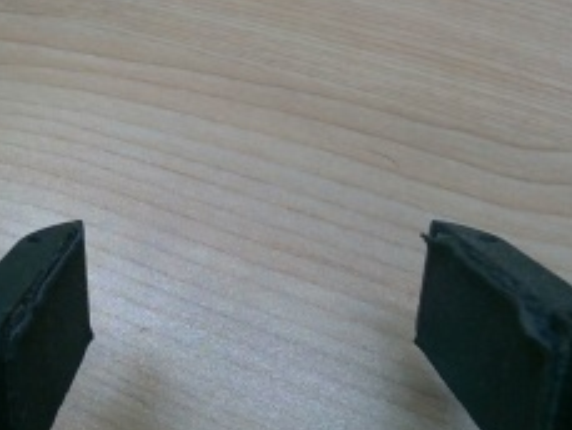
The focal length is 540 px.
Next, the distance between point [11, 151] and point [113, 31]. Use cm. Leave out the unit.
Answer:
5.3
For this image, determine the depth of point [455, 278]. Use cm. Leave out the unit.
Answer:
8.7
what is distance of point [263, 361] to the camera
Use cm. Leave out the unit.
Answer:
11.6
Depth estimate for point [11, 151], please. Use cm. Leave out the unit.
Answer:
14.4
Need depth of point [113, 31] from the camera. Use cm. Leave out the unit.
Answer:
16.9
